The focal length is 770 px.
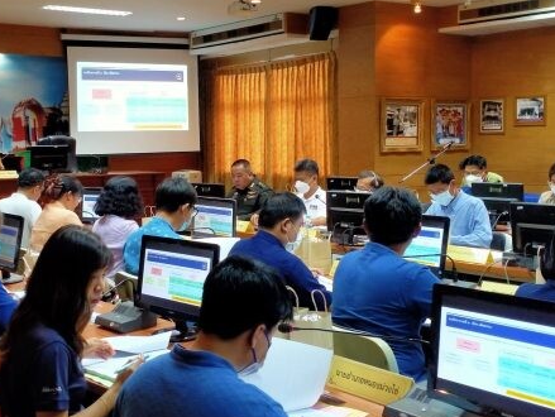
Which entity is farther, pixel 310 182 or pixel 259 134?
pixel 259 134

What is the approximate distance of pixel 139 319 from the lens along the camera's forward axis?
3297mm

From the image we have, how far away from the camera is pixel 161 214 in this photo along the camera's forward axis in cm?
415

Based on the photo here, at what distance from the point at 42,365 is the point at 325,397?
0.85 meters

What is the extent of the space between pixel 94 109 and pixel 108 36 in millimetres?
1143

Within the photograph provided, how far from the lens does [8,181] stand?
9.01m

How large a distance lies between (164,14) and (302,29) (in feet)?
6.02

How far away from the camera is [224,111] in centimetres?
1234

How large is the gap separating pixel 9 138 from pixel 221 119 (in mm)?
3407

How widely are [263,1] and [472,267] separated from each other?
217 inches

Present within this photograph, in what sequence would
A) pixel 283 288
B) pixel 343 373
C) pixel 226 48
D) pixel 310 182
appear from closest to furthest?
pixel 283 288 < pixel 343 373 < pixel 310 182 < pixel 226 48

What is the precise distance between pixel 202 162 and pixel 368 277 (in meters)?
10.0

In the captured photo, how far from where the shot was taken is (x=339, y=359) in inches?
95.0

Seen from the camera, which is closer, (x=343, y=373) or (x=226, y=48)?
(x=343, y=373)

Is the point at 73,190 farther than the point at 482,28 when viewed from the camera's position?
No

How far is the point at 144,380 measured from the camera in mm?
1593

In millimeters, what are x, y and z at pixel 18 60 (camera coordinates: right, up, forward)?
(-3717, 2134, 10691)

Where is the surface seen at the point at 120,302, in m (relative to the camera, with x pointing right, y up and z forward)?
(-0.76, -0.46, 3.67)

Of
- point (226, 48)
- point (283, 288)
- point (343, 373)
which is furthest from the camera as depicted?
point (226, 48)

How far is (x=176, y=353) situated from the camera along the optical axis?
5.29 ft

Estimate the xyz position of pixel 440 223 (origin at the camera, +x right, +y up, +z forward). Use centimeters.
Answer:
(91, -8, 444)

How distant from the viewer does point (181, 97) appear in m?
12.1

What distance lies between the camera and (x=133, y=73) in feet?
37.6
